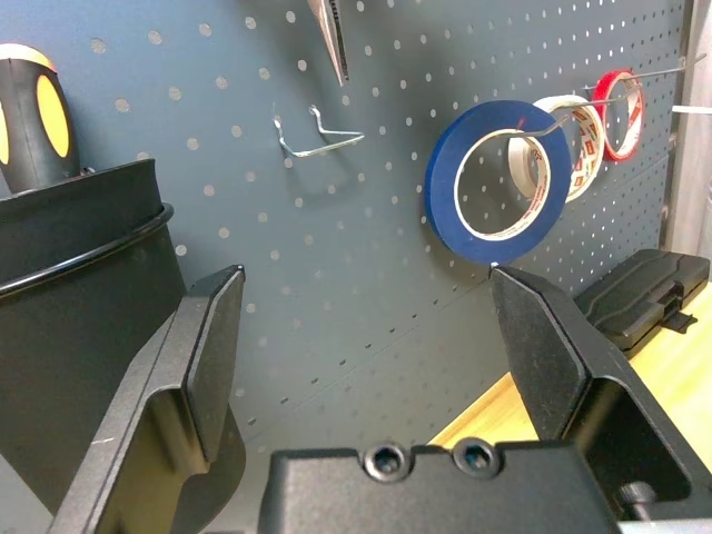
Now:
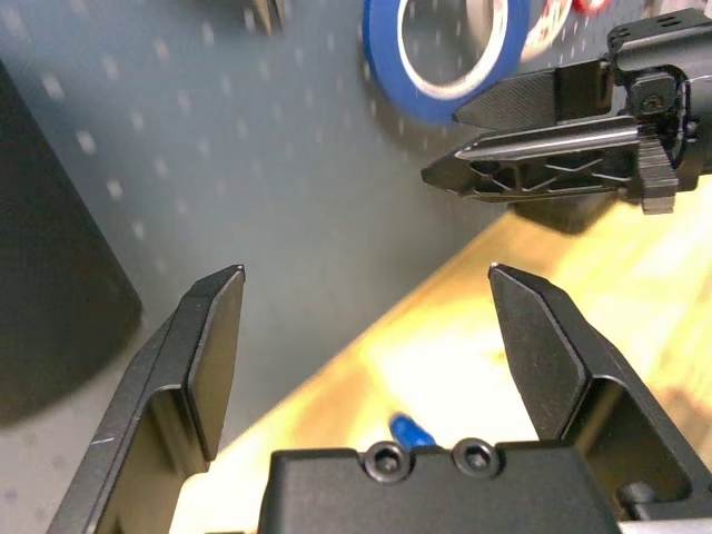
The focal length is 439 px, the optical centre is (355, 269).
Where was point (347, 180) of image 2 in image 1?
[403, 313]
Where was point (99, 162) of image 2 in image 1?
hidden
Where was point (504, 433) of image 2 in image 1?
out of view
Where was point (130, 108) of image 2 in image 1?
[235, 263]
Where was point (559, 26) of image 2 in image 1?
[593, 174]
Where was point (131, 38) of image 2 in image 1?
[244, 211]
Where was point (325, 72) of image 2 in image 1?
[389, 225]
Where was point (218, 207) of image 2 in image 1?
[293, 340]
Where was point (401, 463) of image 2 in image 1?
on the gripper
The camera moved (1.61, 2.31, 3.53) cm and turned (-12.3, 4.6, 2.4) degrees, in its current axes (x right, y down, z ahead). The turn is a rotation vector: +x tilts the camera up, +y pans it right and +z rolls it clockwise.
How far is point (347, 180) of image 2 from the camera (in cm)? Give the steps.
Same point in image 1: (403, 313)
Lens distortion: small
Without the rotation = (403, 313) rotated by (12.3, -4.6, -2.4) degrees = (367, 217)
Shift in y = 217 - 180 = 37 px
Pixels from centre = 217 - 269 = -52 px
Depth = (focal length * move down - pixels from centre * move ahead) / shift = (439 * 2.31 - (-52) * 3.53) / 37 = (1014.09 - (-183.56)) / 37 = 1197.65 / 37 = 32.4 cm
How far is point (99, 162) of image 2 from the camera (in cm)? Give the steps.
Same point in image 1: hidden, so can't triangulate
Depth by eye ≈ 20.4 cm
